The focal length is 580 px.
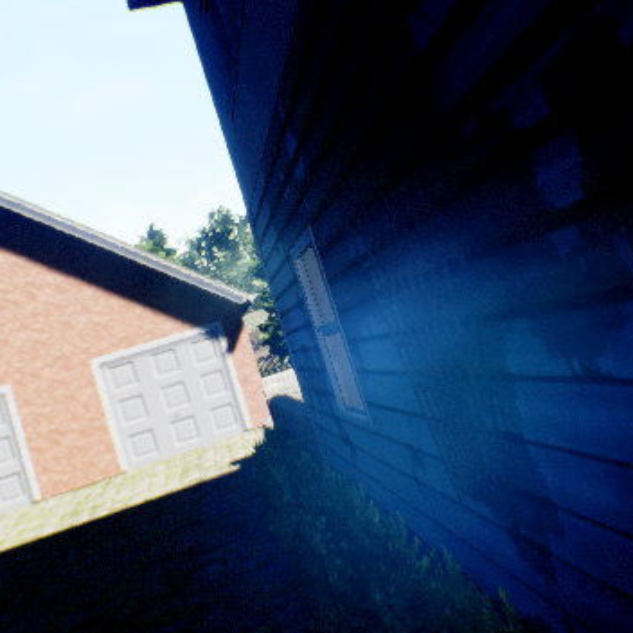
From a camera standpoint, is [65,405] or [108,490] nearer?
[108,490]

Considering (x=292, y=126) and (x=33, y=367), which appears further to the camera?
(x=33, y=367)

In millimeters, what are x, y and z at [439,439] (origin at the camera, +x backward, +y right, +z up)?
(-3032, 635, -639)

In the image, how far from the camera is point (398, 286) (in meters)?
2.94

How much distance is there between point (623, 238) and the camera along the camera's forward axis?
1393 mm

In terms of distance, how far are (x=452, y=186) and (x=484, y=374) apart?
731mm

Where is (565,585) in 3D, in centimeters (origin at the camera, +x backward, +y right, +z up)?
(-220, 92, -100)

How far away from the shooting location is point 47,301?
578 inches

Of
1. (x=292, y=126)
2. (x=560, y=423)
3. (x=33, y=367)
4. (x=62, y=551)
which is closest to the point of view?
(x=560, y=423)

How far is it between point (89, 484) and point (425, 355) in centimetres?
1403

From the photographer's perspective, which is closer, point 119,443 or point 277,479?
point 277,479

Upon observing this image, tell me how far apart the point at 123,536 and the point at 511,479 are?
8.80m

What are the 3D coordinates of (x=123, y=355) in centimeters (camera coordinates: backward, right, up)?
(-1492, -508, -101)

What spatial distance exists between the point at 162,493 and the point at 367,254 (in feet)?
33.8

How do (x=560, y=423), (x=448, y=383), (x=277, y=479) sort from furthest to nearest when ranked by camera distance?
(x=277, y=479), (x=448, y=383), (x=560, y=423)

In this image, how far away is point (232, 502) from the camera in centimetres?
963

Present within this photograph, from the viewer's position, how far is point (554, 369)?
6.02 feet

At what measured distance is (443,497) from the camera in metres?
3.26

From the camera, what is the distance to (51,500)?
14.1 metres

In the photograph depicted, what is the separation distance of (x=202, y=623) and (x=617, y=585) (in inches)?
181

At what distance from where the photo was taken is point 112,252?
1509 centimetres

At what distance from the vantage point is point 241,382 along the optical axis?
15427 mm

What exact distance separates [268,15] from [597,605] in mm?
3641
